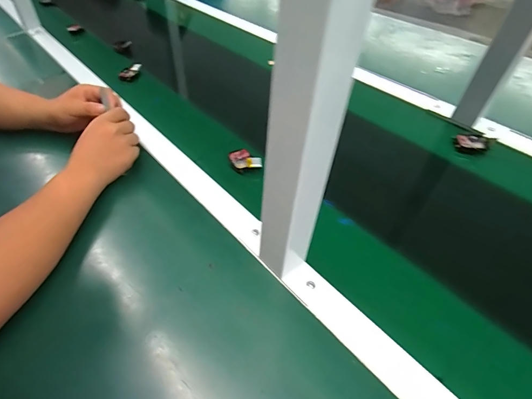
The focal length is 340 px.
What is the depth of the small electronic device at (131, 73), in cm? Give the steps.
Opposite edges: (118, 77), (142, 65)
Physical size ≈ 5.8 cm
Apparent size = √((142 − 118)² + (77 − 65)²) = 27 px
Depth = focal length × physical size ÷ apparent size = 340 × 5.8 ÷ 27 = 73.0 cm
